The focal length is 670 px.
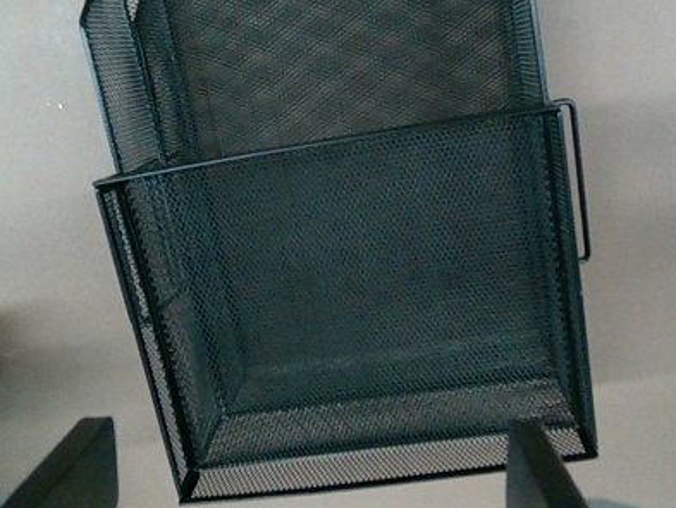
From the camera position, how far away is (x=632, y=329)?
50.7 centimetres

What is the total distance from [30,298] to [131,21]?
10.14 inches

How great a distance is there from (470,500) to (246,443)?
22.0 centimetres

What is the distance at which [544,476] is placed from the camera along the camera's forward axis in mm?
126

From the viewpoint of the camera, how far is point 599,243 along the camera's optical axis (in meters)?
0.490

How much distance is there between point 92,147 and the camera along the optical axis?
1.675 ft

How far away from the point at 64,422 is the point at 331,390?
23.8 cm

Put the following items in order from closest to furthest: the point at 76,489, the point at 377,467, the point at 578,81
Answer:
1. the point at 76,489
2. the point at 377,467
3. the point at 578,81

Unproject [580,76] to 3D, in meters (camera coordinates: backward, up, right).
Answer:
(-0.457, 0.126, 0.172)

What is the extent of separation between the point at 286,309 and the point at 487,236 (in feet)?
0.540

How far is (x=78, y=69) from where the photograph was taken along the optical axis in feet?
1.621

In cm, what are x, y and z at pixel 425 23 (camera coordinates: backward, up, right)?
(-45.7, 16.3, 6.2)

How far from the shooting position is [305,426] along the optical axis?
18.14 inches

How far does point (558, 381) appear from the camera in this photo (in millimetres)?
448

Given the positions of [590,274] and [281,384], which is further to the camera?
[281,384]

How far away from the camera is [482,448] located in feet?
1.307

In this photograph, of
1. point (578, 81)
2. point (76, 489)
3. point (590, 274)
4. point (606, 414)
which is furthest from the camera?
point (606, 414)

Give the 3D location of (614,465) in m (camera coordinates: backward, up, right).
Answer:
(-0.543, -0.170, 0.224)

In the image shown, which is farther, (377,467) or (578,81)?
(578,81)

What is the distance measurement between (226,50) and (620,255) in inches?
12.95

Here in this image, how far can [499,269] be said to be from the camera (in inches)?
19.61

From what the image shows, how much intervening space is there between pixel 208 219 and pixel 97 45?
0.546 feet

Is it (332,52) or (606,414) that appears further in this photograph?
(606,414)
